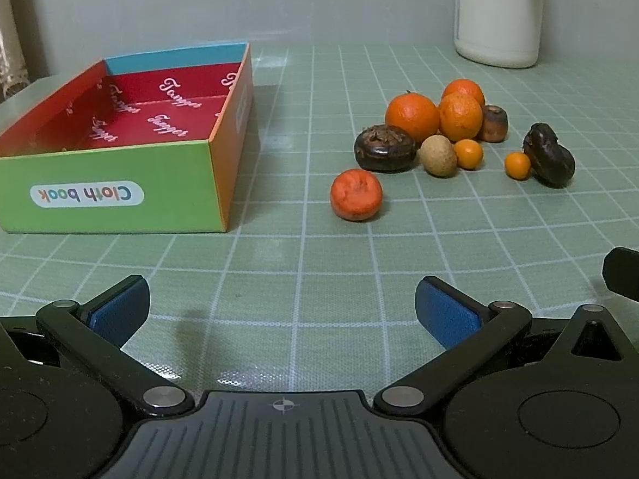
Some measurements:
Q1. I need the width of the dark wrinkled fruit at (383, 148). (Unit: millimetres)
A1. 43

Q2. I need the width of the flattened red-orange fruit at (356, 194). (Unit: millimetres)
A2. 30

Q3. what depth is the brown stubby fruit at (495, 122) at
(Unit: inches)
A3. 11.4

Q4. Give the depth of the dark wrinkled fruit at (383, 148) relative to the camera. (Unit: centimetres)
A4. 26.3

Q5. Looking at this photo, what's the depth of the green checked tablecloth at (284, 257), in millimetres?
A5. 203

